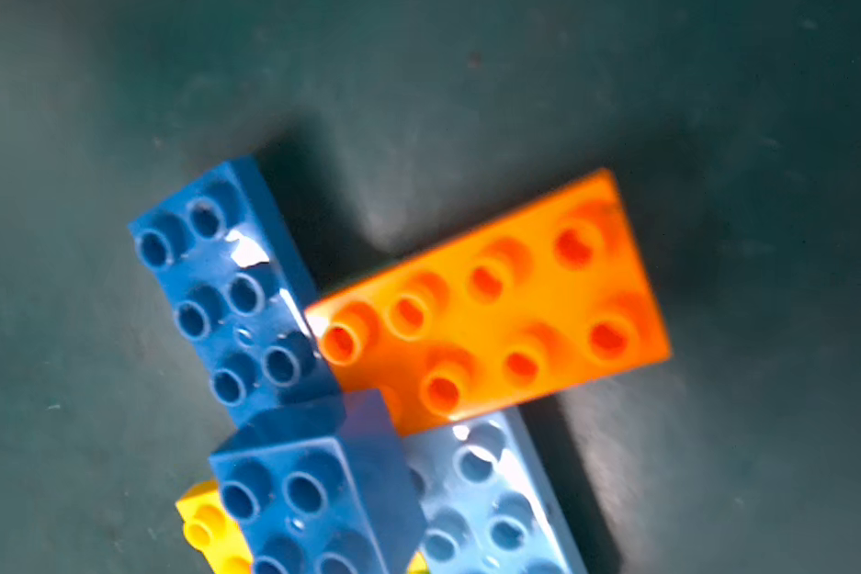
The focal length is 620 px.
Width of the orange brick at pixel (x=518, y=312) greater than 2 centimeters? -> Yep
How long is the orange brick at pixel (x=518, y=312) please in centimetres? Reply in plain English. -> Maybe 6.2 centimeters.
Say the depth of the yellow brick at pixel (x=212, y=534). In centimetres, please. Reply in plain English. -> The yellow brick at pixel (x=212, y=534) sits about 16.6 centimeters away.
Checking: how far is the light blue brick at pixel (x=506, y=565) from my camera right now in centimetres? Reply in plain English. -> 14.0 centimeters from the camera.
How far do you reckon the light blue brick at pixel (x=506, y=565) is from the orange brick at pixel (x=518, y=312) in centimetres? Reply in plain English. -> The distance is about 5.7 centimeters.
